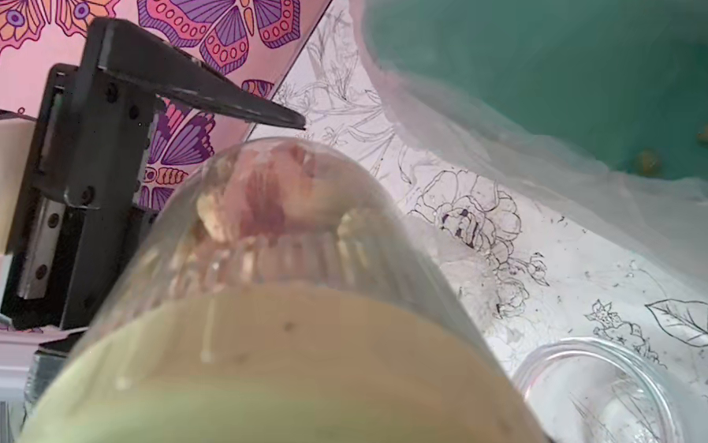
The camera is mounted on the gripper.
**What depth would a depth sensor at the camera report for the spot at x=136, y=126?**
About 20.9 cm

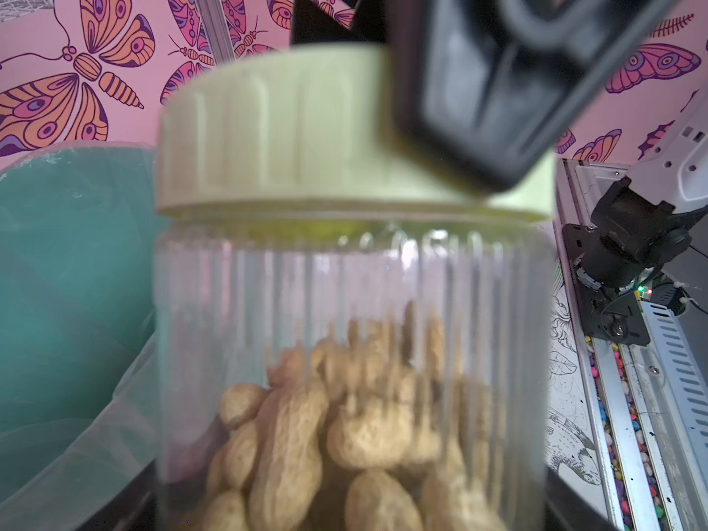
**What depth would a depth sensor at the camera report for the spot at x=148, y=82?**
About 53.0 cm

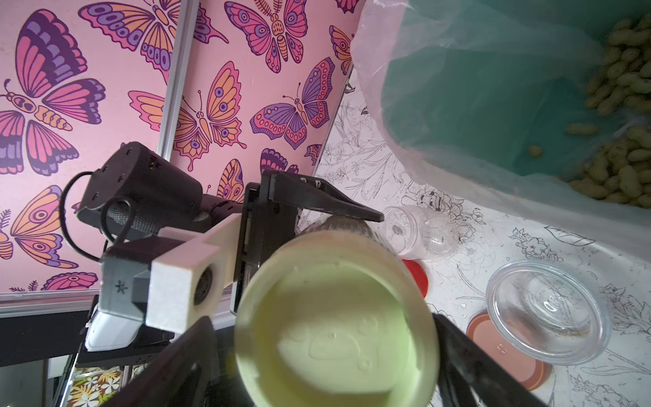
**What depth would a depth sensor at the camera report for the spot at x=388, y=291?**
About 8.4 cm

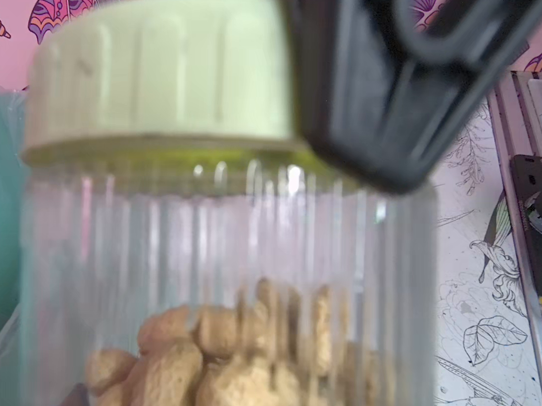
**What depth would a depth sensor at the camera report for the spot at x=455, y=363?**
About 35.3 cm

